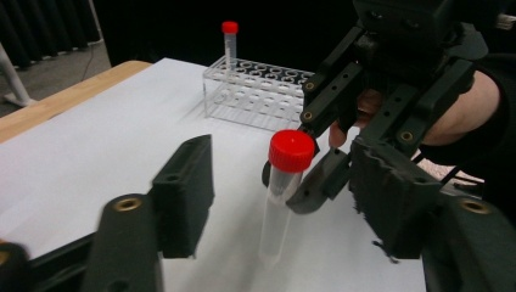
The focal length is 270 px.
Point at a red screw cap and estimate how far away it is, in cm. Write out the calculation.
Location: (292, 147)
Edge pixels: (269, 148), (313, 153)
Size in the image = √((313 - 269)² + (153 - 148)²) = 44 px
Physical size ≈ 2.1 cm
Depth = focal length · physical size / size in the image = 270 · 2.1 / 44 = 12.9 cm
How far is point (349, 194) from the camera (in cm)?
30.7
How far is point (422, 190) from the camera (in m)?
0.070
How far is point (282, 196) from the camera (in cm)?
14.5
